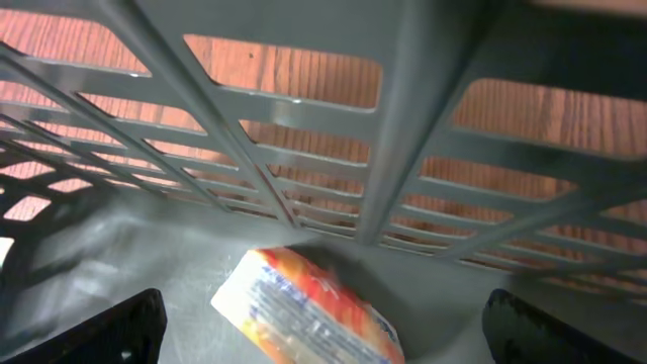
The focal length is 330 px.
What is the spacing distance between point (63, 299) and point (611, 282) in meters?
0.258

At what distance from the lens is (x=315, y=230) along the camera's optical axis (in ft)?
0.527

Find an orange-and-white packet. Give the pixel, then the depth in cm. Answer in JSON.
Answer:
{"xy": [303, 308], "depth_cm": 11.8}

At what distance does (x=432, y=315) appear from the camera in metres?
0.160

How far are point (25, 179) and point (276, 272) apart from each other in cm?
12.6

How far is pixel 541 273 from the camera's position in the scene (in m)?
0.138

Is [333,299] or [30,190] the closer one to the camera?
[333,299]

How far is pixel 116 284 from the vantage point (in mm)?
176

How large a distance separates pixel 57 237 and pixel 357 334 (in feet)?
0.563

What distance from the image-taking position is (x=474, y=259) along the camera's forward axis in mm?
140

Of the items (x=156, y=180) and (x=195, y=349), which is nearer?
(x=156, y=180)

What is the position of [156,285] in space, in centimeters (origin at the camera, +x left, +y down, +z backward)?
(9.1, 5.5, -17.4)

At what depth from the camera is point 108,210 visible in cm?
17.9

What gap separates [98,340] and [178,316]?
11.2 cm

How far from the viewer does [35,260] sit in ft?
0.575

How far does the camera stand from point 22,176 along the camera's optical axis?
5.73 inches

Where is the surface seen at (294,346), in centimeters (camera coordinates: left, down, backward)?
(1.1, 5.8, -11.7)

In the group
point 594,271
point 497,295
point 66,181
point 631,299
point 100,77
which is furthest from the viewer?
point 66,181
